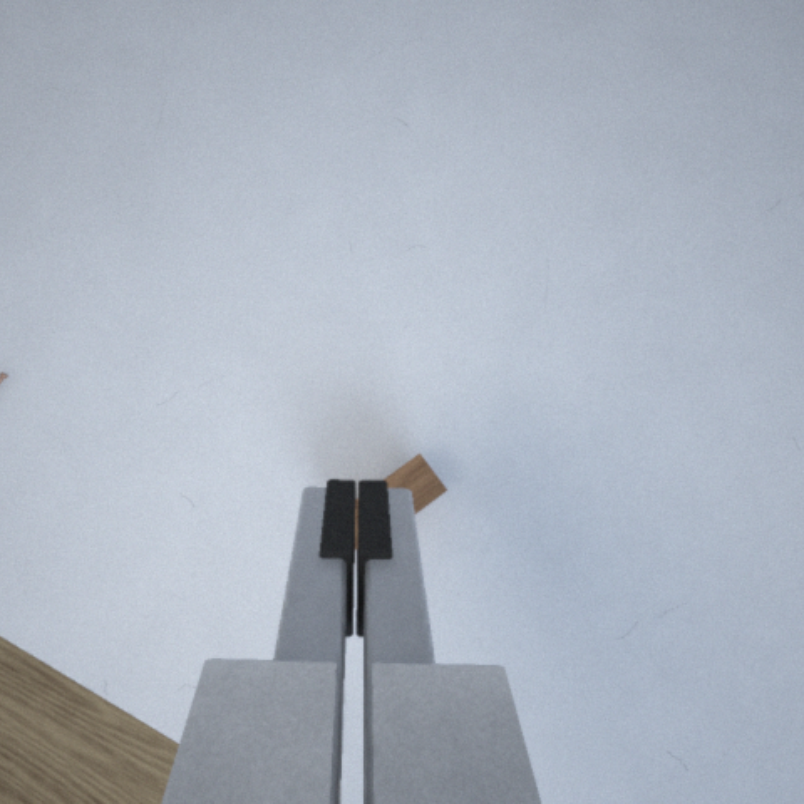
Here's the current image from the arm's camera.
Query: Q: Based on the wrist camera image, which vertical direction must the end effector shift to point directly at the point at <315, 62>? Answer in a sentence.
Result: To point straight at the point at <315, 62>, the robot's hand shifts in its camera picture up.
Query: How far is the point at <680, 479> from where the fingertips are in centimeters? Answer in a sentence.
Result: The gap between the jaw tips and the point at <680, 479> is about 26.1 centimetres.
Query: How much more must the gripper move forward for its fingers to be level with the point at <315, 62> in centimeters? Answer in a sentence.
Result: Along where the gripper points, the separation between its tips and the point at <315, 62> is 35.6 centimetres.
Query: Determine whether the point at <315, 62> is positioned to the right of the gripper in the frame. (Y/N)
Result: N
